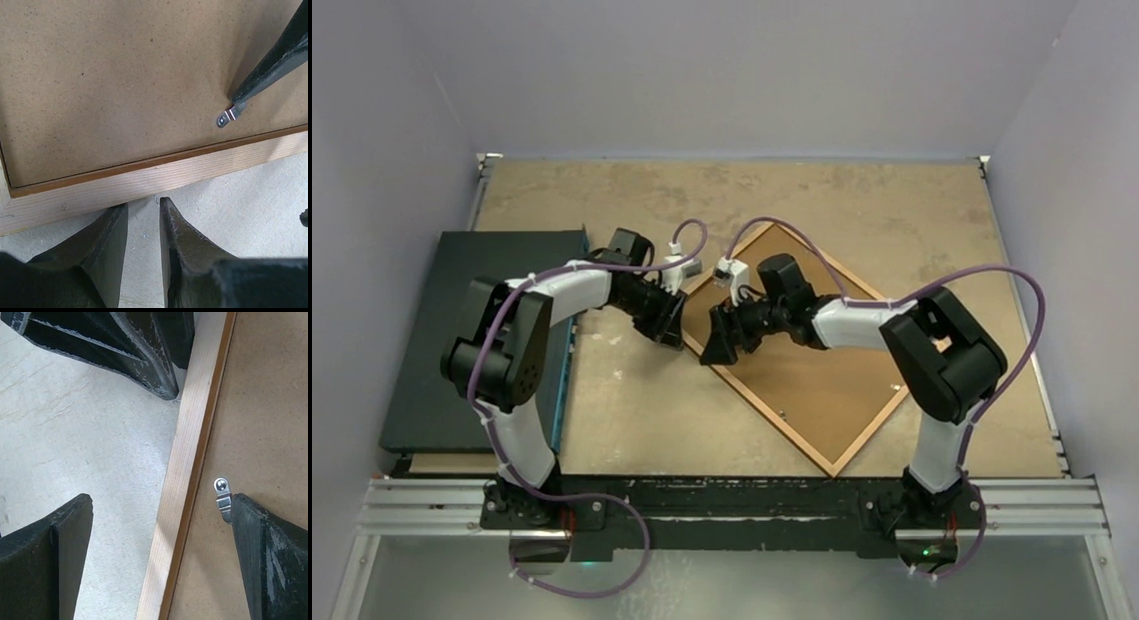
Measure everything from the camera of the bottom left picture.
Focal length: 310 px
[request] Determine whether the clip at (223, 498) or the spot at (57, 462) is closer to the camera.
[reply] clip at (223, 498)
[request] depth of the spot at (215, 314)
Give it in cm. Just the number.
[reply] 15.1
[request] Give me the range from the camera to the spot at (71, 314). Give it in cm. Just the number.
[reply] 12.5
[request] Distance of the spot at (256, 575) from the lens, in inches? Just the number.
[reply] 4.3
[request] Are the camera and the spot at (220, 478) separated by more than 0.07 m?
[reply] yep
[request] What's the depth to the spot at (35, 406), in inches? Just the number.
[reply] 10.4
